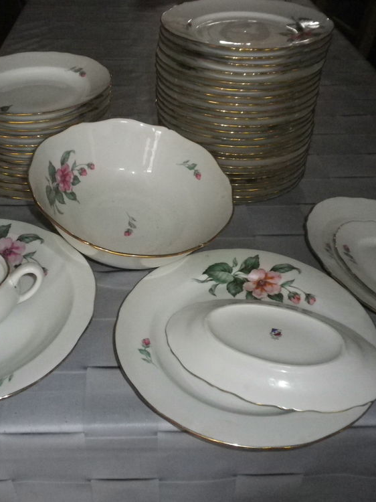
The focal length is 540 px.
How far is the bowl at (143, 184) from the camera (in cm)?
71.8
